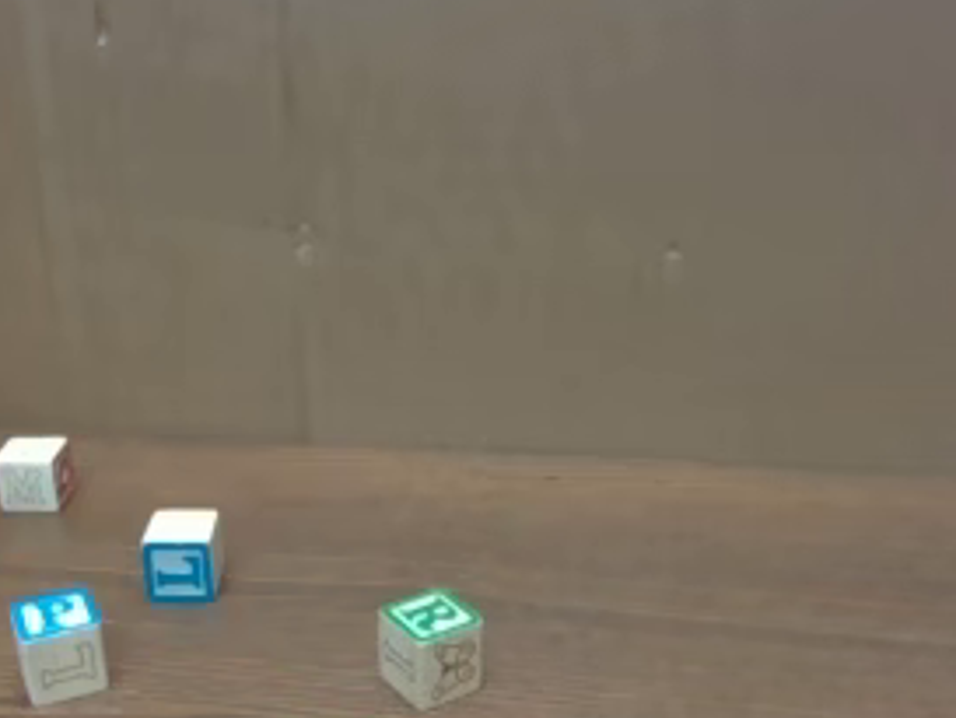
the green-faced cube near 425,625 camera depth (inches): 16.5
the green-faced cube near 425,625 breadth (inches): 1.5
